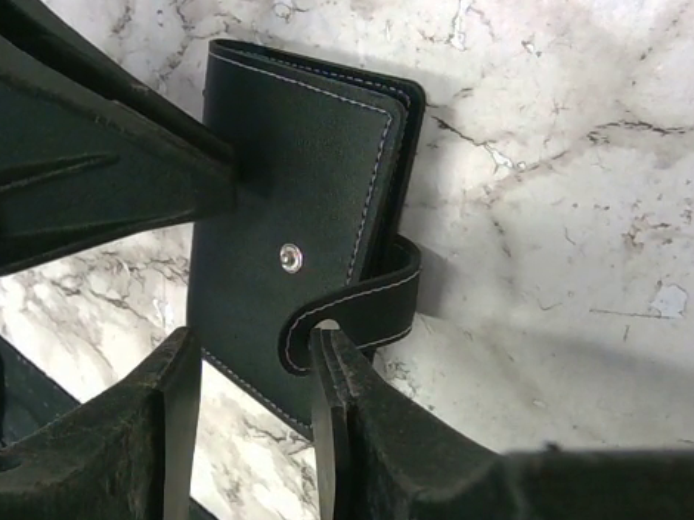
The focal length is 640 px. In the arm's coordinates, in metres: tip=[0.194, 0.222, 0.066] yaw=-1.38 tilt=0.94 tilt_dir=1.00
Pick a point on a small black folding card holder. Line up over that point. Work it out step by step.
Small black folding card holder: pixel (301, 260)
Going straight down, the gripper lands at: (275, 333)
Error right in the image ≈ -0.021 m (measured in the arm's xy plane; from this camera angle, the point appears right of the landing spot)
Error up in the image ≈ 0.008 m
Image right, in the arm's axes = (cos(yaw), sin(yaw)) = (cos(-1.38), sin(-1.38)) = (0.190, -0.982)
Image up, in the arm's axes = (-sin(yaw), cos(yaw)) = (0.982, 0.190)
Move = error right × image right + error up × image up = -0.021 × (0.190, -0.982) + 0.008 × (0.982, 0.190) = (0.004, 0.022) m
Target = tip + move = (0.194, 0.222) + (0.004, 0.022) = (0.198, 0.244) m
Length of the move = √(0.004² + 0.022²) = 0.022 m
Lined up before moving (within 0.02 m)? 0.022 ≥ 0.02, so no
